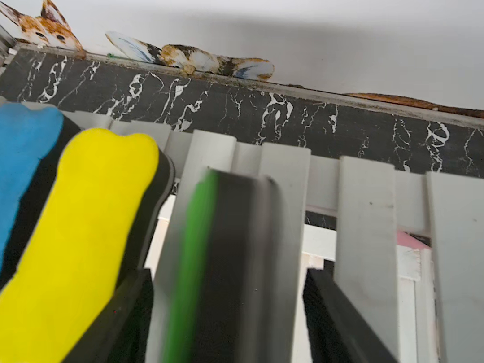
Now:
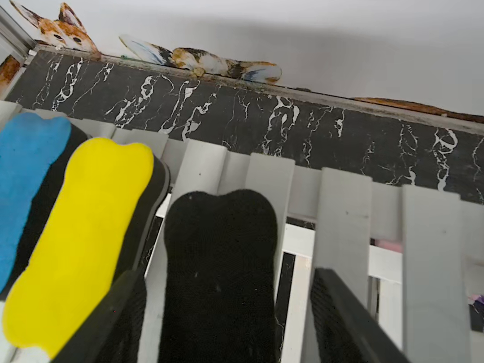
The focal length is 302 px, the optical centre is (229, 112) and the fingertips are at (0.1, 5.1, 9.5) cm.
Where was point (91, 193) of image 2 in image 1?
[88, 189]
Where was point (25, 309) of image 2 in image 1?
[14, 323]
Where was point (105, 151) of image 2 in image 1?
[103, 143]
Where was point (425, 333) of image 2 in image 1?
[465, 330]
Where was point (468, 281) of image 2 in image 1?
out of view
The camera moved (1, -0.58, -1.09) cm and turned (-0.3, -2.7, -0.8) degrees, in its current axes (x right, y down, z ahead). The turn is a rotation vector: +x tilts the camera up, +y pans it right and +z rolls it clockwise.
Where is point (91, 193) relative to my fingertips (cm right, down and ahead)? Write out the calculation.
In image 1: (88, 189)
Lens distortion: small
With the camera's turn undone = (88, 189) rotated by (0.3, 2.7, 0.8) degrees = (104, 184)
Parallax in x = 104 - 91 = 13 px
Pixels from centre = 104 - 229 = -125 px
Depth = (focal length * move right - pixels from centre * move ahead) / parallax = (302 * 1 - (-125) * (-1.09)) / 13 = (302 - 136.25) / 13 = 165.75 / 13 = 12.8 cm
Right of the camera ~ -5.8 cm
Down from the camera ~ 3.2 cm
From the fingertips = (right, down, depth) - fingertips = (-5.8, 3.2, 12.8) - (0.1, 5.1, 9.5) = (-5.9, -1.9, 3.3) cm
Is that point where the fingertips would close? no
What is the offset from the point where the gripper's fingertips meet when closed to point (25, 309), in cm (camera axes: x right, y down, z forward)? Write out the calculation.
In image 1: (14, 323)
Lens distortion: small, but non-square pixels can throw off triangulation
Estimated depth ~ 10.3 cm
Right of the camera ~ -7.0 cm
Down from the camera ~ 6.3 cm
From the fingertips = (right, down, depth) - fingertips = (-7.0, 6.3, 10.3) - (0.1, 5.1, 9.5) = (-7.1, 1.2, 0.8) cm
Is that point where the fingertips would close? no
